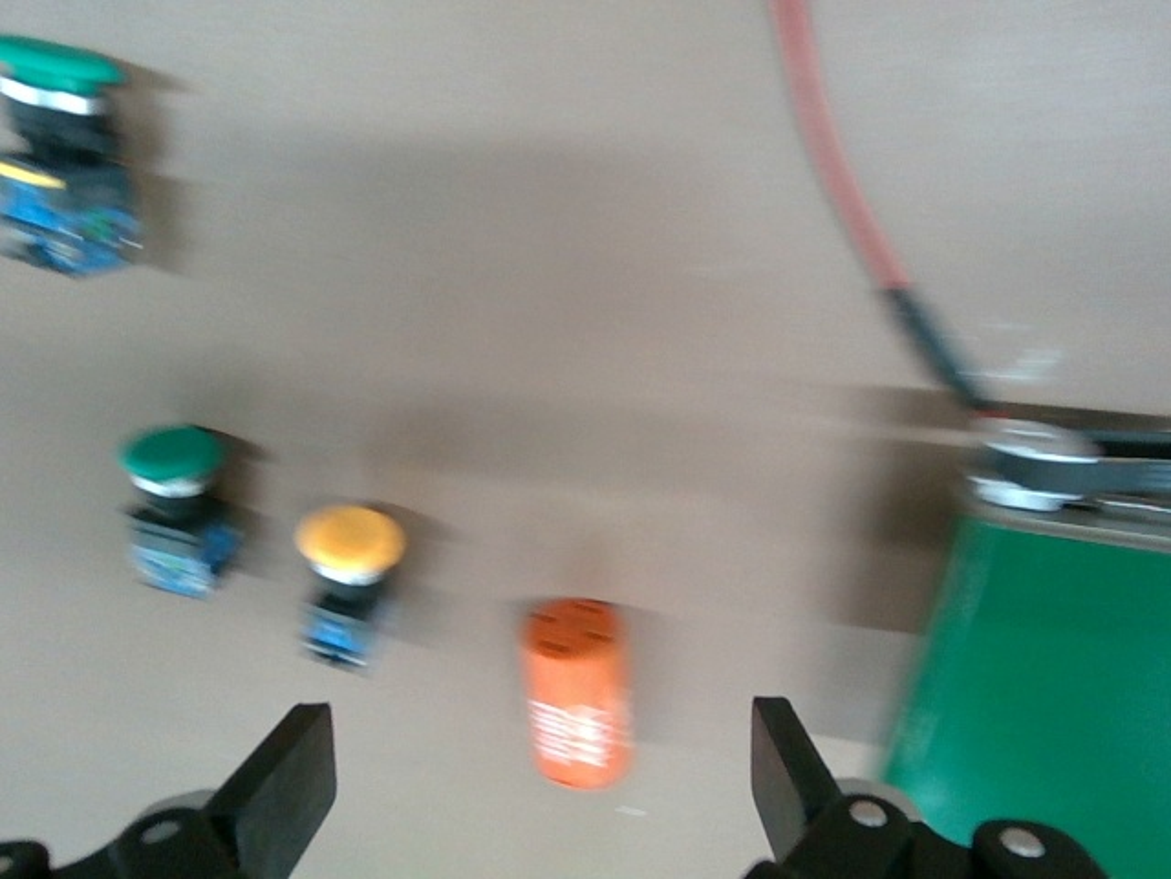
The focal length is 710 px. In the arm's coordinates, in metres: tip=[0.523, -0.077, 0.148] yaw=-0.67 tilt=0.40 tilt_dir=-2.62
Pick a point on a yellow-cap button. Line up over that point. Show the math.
Yellow-cap button: at (339, 539)
Spot straight below the gripper: (620, 432)
Error right in the image ≈ -0.120 m
Error up in the image ≈ -0.043 m
Image right, in the arm's axes = (cos(yaw), sin(yaw)) = (cos(-0.67), sin(-0.67)) = (0.784, -0.621)
Image up, in the arm's axes = (-sin(yaw), cos(yaw)) = (0.621, 0.784)
Move = error right · image right + error up · image up = -0.120 · (0.784, -0.621) + (-0.043) · (0.621, 0.784) = (-0.121, 0.041) m
New position = tip + move = (0.523, -0.077) + (-0.121, 0.041) = (0.402, -0.036) m
Distance to move = √((-0.121)² + 0.041²) = 0.128 m
Lined up before the move (within 0.02 m)? 0.128 ≥ 0.02, so no
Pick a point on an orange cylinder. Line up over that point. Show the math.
Orange cylinder: at (575, 636)
Spot straight below the gripper: (620, 432)
Error right in the image ≈ -0.017 m
Error up in the image ≈ -0.089 m
Image right, in the arm's axes = (cos(yaw), sin(yaw)) = (cos(-0.67), sin(-0.67)) = (0.784, -0.621)
Image up, in the arm's axes = (-sin(yaw), cos(yaw)) = (0.621, 0.784)
Move = error right · image right + error up · image up = -0.017 · (0.784, -0.621) + (-0.089) · (0.621, 0.784) = (-0.069, -0.059) m
New position = tip + move = (0.523, -0.077) + (-0.069, -0.059) = (0.454, -0.136) m
Distance to move = √((-0.069)² + (-0.059)²) = 0.091 m
Lined up before the move (within 0.02 m)? 0.091 ≥ 0.02, so no
